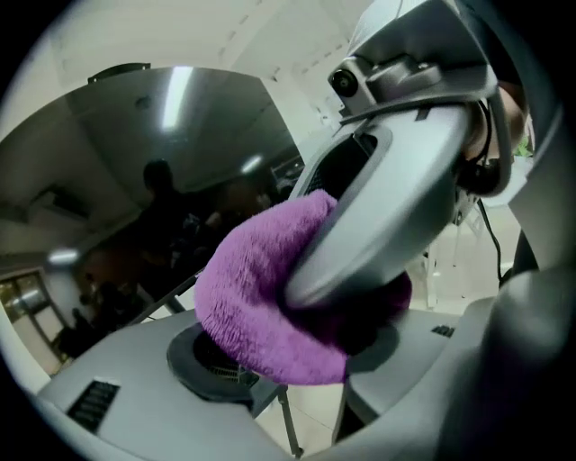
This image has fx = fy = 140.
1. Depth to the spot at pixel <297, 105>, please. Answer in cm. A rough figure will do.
Estimated at 148 centimeters.
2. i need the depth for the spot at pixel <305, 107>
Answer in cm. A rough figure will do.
It's 159 centimeters away.
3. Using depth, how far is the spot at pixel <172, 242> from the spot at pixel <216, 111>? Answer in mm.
~453 millimeters
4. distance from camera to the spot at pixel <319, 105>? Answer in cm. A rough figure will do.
Its depth is about 189 centimeters.
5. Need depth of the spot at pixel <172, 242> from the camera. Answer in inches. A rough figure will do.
Roughly 10 inches.
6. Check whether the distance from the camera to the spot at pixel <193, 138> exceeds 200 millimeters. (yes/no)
yes
